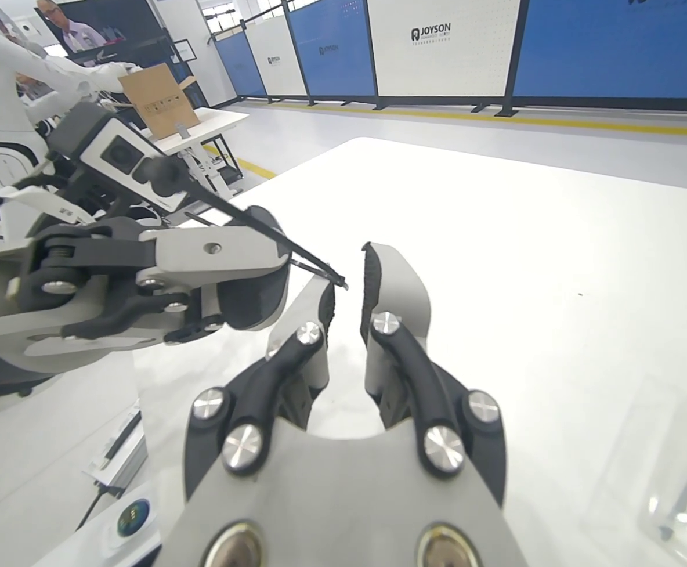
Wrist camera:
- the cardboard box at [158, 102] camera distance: 4.0 ft
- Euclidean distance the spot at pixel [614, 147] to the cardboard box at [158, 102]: 7.9 ft
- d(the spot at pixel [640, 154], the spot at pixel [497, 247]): 6.0 ft
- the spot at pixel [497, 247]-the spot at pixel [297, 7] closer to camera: the spot at pixel [497, 247]
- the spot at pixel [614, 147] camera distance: 4.5 ft
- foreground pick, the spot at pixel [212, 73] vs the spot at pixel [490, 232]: the spot at pixel [490, 232]
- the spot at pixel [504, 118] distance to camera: 6.2 ft
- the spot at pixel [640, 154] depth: 4.2 ft
